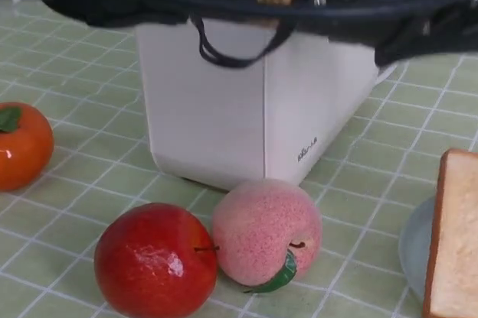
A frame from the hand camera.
Which side of the red apple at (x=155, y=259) is the orange persimmon on in the image, left or right? left
To get the pink peach over to the red apple, would it have to go right or left in the image? left
In the wrist camera image, which vertical direction is the pink peach from the orange persimmon? Reply with down or up. down
Does the orange persimmon need to move down or up in the image so that it reaches the red apple? down
Given a 100 mm finger opening, is the pink peach narrow enough? yes
